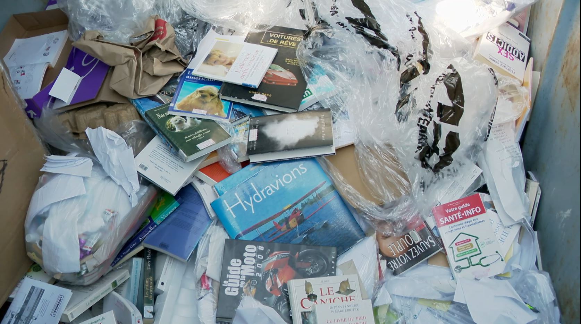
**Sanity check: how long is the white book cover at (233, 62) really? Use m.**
Approx. 0.22 meters

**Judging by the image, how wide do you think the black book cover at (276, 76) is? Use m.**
Approx. 0.22 meters

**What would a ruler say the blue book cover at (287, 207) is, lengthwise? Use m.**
Approx. 0.36 meters

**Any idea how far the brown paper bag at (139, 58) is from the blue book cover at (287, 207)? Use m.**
Approx. 0.55 meters

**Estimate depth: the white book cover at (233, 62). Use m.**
Approx. 1.70 meters

